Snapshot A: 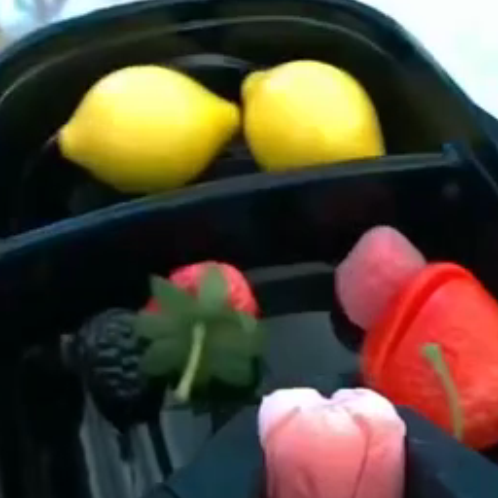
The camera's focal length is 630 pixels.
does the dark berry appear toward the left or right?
Left

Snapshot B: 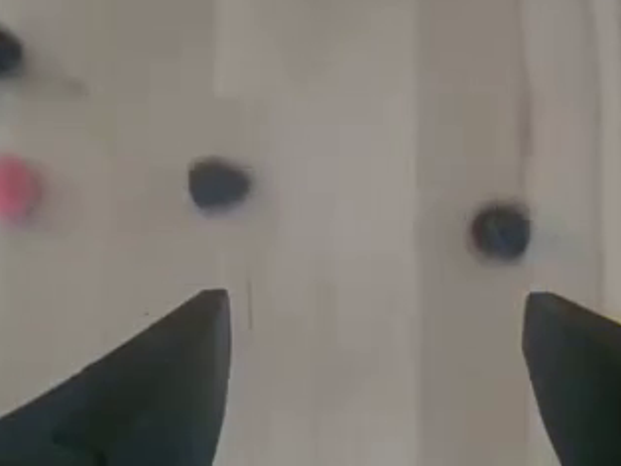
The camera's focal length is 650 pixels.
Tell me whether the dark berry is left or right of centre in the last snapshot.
Right

